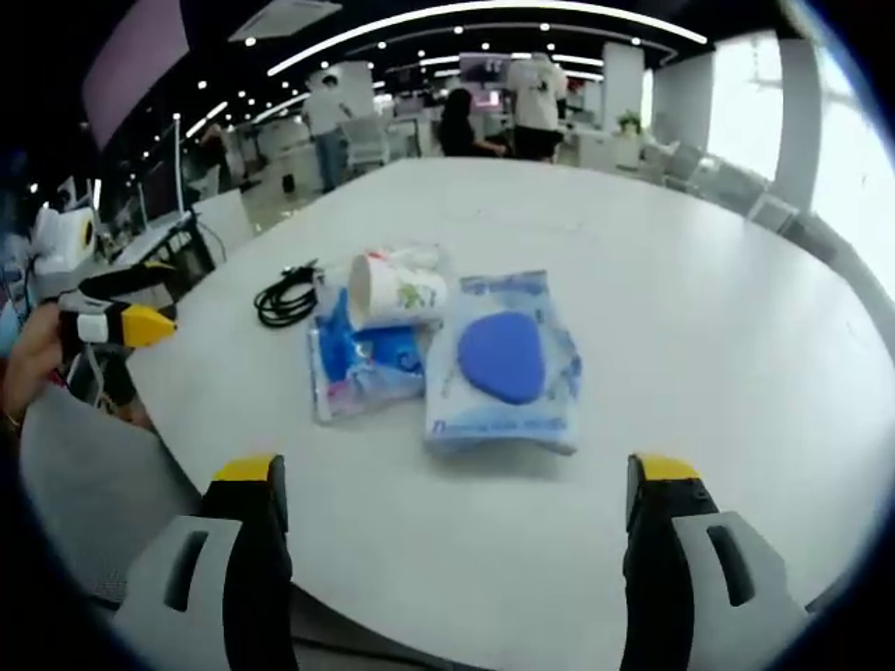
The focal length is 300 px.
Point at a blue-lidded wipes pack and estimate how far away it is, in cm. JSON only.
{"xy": [464, 418], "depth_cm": 19.9}
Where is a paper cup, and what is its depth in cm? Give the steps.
Pixel: (389, 294)
Edges: (397, 264), (397, 325)
Apparent span = 325 - 264 = 61 px
Actual span ≈ 5.4 cm
Depth = focal length × actual span / apparent span = 300 × 5.4 / 61 = 26.6 cm
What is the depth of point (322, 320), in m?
0.297
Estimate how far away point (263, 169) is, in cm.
374.8
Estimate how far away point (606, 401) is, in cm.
22.3
